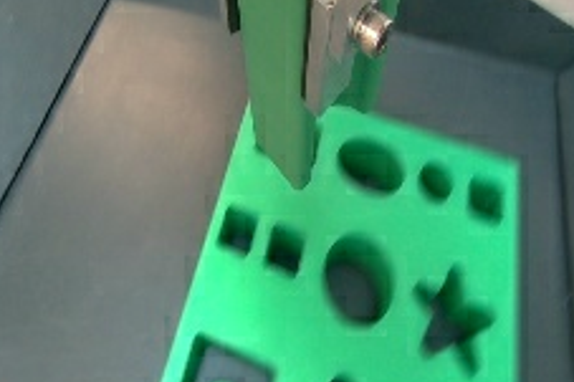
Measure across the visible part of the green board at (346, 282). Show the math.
Physical span ≈ 24.1 cm
Edges: (193, 282), (517, 282)
Span in the image = 517 − 193 = 324 px
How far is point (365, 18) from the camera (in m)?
0.107
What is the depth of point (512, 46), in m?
0.410
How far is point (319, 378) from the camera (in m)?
0.271
